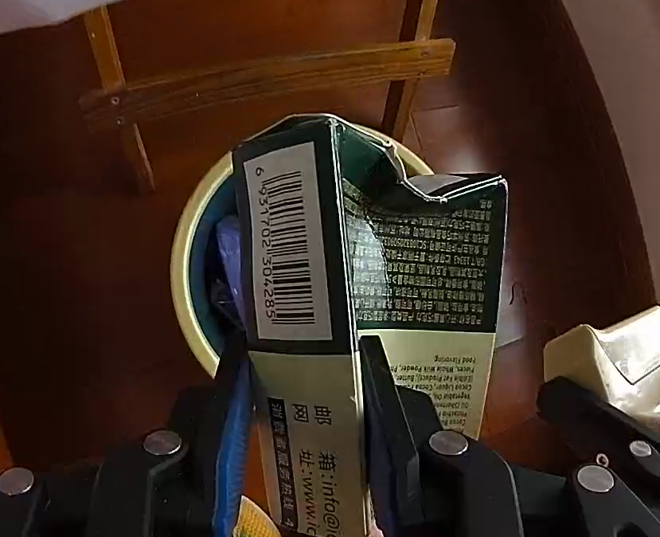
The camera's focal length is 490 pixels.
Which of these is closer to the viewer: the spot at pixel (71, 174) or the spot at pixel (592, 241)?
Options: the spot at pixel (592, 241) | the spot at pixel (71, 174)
the spot at pixel (71, 174)
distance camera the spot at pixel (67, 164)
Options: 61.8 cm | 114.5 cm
61.8 cm
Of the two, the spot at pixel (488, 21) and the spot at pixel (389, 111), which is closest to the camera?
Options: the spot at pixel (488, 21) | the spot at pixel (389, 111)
the spot at pixel (389, 111)
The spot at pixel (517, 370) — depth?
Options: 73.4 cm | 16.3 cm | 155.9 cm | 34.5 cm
73.4 cm
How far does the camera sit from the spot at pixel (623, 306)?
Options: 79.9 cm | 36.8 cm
79.9 cm
